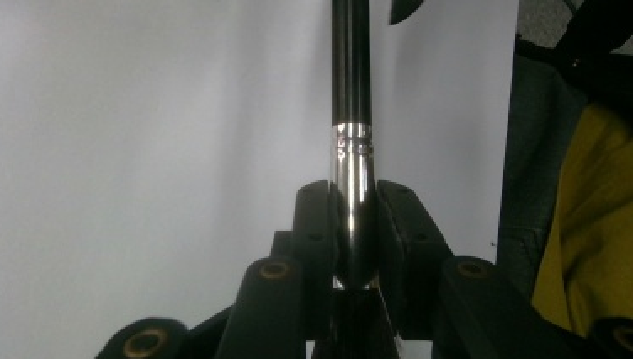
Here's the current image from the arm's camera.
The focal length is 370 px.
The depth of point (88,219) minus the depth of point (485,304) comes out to 3.9 in.
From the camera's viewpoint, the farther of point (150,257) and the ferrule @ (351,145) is point (150,257).
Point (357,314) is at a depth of 3.3 in.
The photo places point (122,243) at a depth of 6.2 in.
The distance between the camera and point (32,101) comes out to 6.7 in.
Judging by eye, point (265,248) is 6.4 in from the camera.
